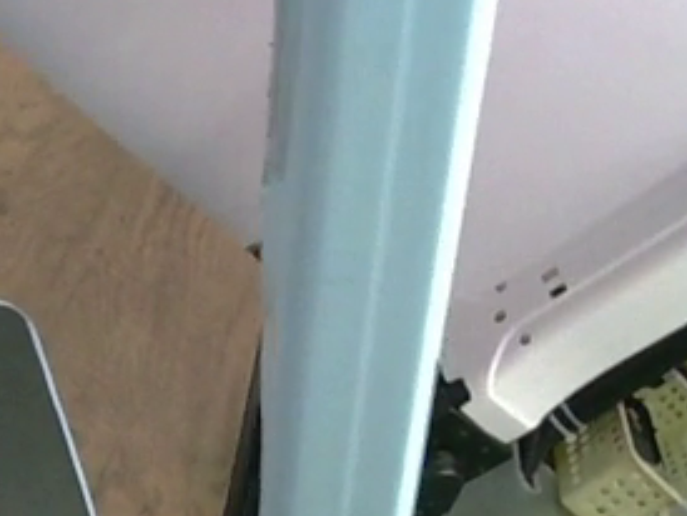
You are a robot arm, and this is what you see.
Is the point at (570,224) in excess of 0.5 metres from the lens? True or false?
True.

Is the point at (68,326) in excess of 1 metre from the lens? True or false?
False.

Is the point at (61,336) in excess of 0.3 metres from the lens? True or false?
True.

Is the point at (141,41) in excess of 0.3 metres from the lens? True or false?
True.

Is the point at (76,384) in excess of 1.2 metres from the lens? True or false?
False.

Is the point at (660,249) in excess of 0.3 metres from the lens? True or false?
True.

